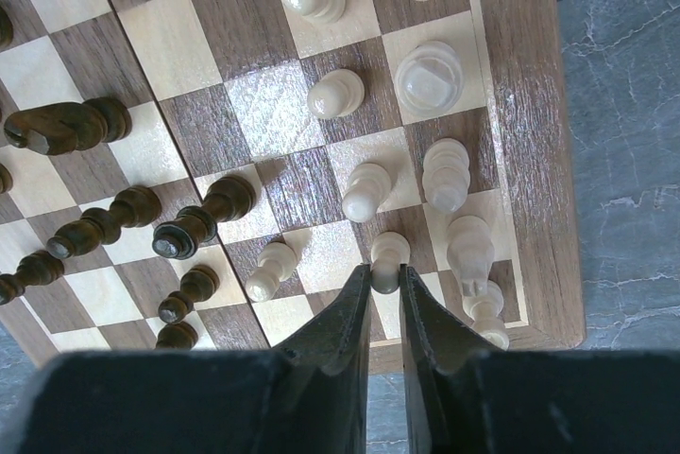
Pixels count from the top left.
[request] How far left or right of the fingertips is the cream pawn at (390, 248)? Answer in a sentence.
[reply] I need to move sideways to line up with the cream pawn at (390, 248), and the move is 0.2 cm to the right.
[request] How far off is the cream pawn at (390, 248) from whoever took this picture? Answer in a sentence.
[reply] The cream pawn at (390, 248) is at a depth of 16.0 cm.
